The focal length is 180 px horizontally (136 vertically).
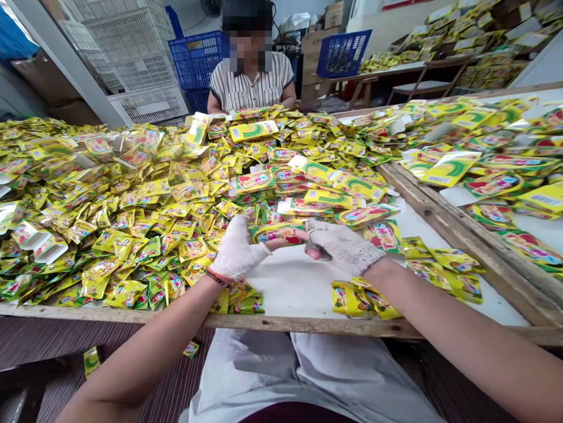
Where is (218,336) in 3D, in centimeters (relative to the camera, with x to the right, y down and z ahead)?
(-16.2, 43.0, 44.5)

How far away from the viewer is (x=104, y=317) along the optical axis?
0.244 meters

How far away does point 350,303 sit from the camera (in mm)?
312

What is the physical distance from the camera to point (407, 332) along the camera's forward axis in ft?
0.905

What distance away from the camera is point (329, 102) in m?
2.888

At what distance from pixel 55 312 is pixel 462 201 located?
0.873 metres

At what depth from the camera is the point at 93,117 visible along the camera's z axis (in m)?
1.643

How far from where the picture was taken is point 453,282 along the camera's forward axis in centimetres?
35.5

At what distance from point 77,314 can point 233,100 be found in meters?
1.260

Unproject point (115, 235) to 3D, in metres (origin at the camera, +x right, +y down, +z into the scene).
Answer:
(-0.361, 0.071, 0.330)

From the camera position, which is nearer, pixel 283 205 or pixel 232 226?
pixel 232 226

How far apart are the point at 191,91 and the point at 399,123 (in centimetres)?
185.2

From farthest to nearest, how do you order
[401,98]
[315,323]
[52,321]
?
[401,98]
[52,321]
[315,323]

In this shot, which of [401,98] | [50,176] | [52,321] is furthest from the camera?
[401,98]

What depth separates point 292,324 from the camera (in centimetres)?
26.7

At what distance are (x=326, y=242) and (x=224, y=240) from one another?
15.6 cm

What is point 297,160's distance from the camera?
19.01 inches

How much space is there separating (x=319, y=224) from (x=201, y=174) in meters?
0.334

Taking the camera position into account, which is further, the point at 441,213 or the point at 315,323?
the point at 441,213

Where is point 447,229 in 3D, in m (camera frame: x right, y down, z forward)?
(0.295, 0.045, 0.427)

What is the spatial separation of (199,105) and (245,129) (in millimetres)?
2046

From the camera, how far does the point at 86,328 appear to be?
71.5cm
